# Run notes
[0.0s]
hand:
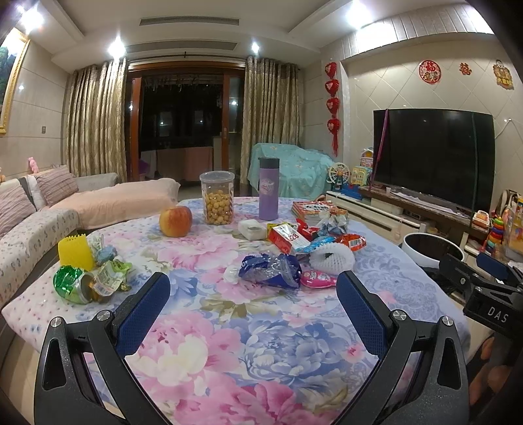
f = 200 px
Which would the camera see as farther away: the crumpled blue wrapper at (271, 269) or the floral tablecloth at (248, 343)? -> The crumpled blue wrapper
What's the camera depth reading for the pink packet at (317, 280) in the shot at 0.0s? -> 12.4 inches
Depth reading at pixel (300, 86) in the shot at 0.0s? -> 108.5 inches
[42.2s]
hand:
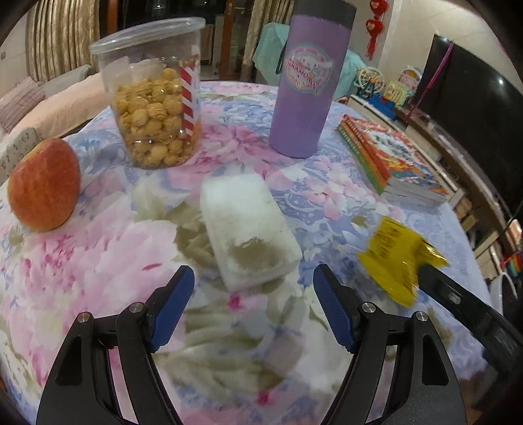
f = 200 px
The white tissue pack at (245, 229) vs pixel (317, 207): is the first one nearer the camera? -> Yes
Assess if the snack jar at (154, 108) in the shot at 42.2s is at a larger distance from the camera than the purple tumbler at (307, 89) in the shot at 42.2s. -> No
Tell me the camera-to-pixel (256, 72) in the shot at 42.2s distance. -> 73.5 inches
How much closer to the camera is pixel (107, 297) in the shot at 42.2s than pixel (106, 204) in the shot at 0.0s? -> 50.0 inches
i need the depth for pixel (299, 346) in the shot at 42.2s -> 4.0 inches
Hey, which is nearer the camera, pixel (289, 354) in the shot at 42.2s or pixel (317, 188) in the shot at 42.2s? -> Pixel (289, 354) in the shot at 42.2s
